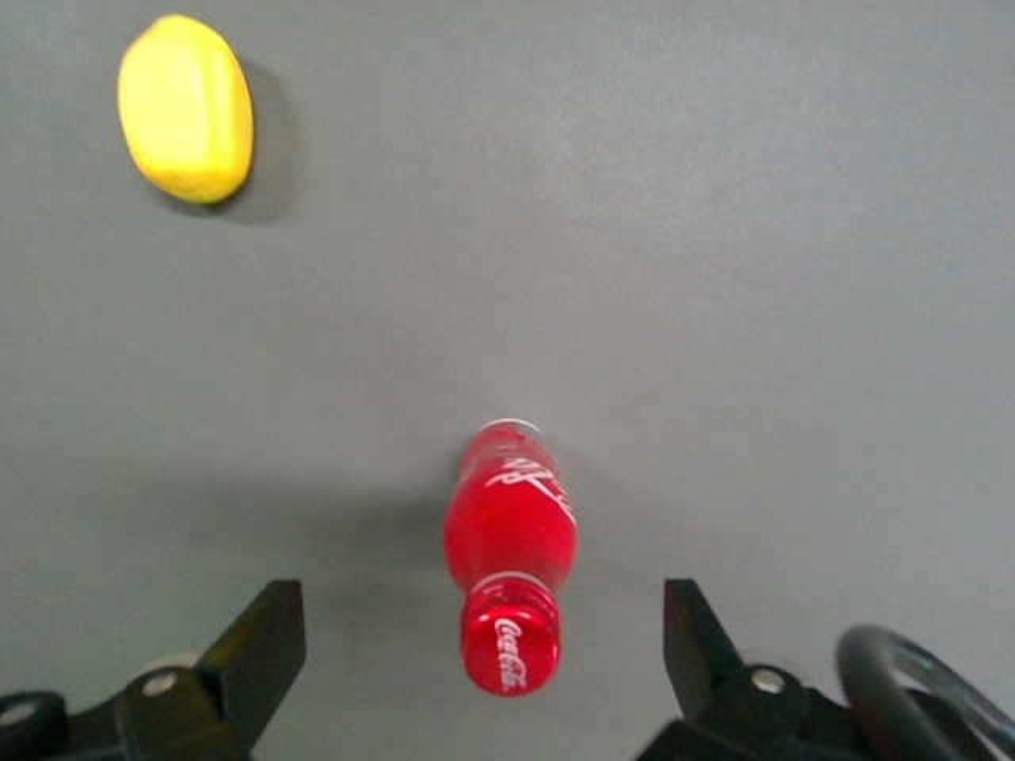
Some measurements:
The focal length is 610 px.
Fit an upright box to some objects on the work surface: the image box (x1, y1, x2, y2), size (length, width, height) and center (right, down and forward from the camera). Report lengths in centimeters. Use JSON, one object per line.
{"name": "red coca-cola bottle", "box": [444, 420, 577, 696], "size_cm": [4.4, 3.7, 18.6], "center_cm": [0.0, 4.9, 24.6]}
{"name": "yellow lemon", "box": [117, 16, 254, 203], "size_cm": [7.8, 5.0, 4.2], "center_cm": [-14.8, -12.6, 29.2]}

